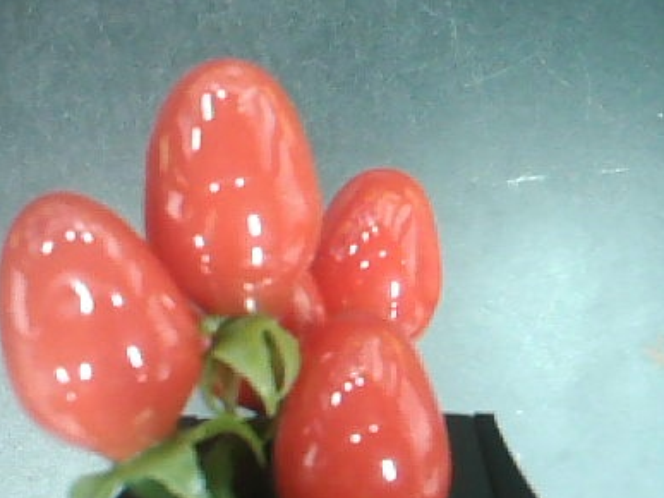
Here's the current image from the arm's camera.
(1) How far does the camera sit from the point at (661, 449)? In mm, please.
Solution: Around 313 mm.
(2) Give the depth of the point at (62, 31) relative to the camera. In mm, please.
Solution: Around 299 mm.
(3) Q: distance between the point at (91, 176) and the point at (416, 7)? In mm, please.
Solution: Around 135 mm.
